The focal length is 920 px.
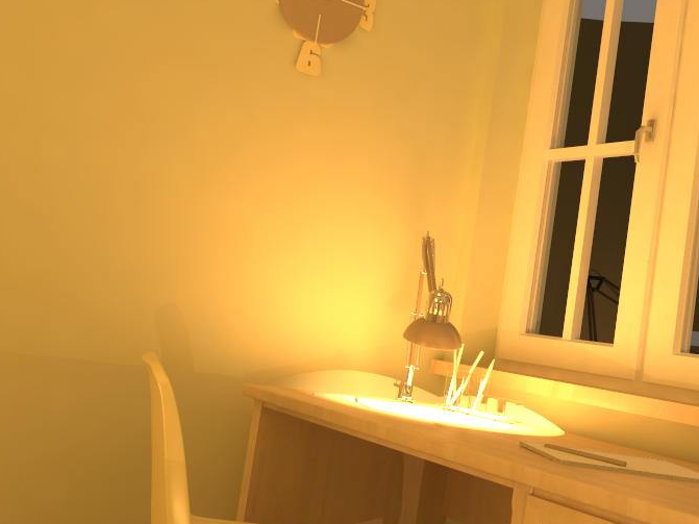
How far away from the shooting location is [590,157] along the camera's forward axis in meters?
2.59

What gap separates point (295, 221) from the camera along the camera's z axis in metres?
2.45

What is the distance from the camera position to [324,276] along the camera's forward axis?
2.51 metres

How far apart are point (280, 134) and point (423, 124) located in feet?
1.57

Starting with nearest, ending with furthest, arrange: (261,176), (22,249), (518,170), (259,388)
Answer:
(22,249) < (259,388) < (261,176) < (518,170)

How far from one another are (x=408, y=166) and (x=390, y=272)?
0.31 meters

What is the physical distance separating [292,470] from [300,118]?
3.00ft

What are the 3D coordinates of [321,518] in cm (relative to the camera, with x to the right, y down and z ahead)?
(-7, 64, 232)

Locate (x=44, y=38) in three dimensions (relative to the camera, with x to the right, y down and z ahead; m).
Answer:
(-0.69, -0.51, 2.08)

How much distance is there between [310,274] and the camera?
2.48 meters

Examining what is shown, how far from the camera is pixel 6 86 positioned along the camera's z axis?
2034 mm

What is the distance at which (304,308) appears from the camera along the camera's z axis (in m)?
2.48

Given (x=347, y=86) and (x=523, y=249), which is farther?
(x=523, y=249)

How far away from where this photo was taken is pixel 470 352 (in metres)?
2.73

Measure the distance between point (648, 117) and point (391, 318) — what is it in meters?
0.88

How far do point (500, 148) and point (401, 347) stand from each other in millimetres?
671

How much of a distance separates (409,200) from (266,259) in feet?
1.64

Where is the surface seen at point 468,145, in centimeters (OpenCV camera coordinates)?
(36, -35, 278)

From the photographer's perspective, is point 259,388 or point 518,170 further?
point 518,170

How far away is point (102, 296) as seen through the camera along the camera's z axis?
2168 millimetres

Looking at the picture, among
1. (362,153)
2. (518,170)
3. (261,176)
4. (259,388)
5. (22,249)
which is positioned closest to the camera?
(22,249)

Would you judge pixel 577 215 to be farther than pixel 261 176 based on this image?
Yes

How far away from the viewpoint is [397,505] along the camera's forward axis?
8.05 ft
